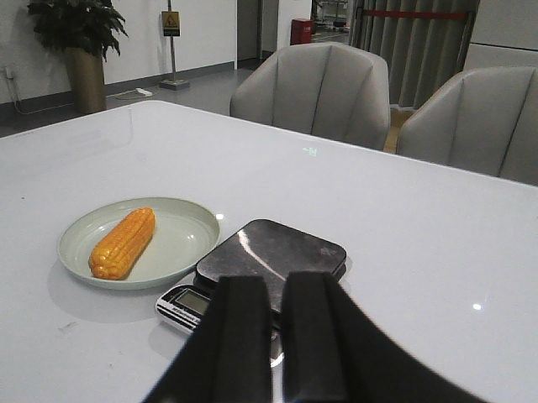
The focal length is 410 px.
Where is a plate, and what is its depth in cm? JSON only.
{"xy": [187, 228], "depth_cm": 57.7}
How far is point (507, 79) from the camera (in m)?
1.028
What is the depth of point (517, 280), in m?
0.520
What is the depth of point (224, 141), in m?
0.926
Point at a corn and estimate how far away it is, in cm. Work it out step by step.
Pixel: (113, 258)
Opposite edges: (109, 233), (140, 253)
Size in the image = √((140 - 109)² + (253 - 233)²) = 37 px
Real size ≈ 4.4 cm
Depth = focal length · real size / size in the image = 410 · 4.4 / 37 = 48.8 cm
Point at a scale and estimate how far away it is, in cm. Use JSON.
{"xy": [270, 249], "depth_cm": 48.9}
